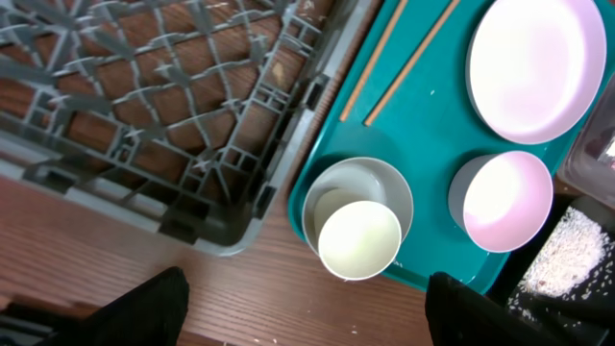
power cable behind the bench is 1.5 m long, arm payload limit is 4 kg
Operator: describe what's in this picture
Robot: A teal tray with a pair of chopsticks, a plate and some cups or bowls sits on a wooden surface next to an empty gray rack, with dark gripper fingers at the bottom edge.
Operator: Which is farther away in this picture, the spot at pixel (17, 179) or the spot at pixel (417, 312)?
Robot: The spot at pixel (417, 312)
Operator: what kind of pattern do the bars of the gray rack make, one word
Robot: Grid
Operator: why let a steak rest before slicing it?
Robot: Resting helps the meat hold on to its juices when it's cut.
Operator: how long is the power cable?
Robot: 1.5 m
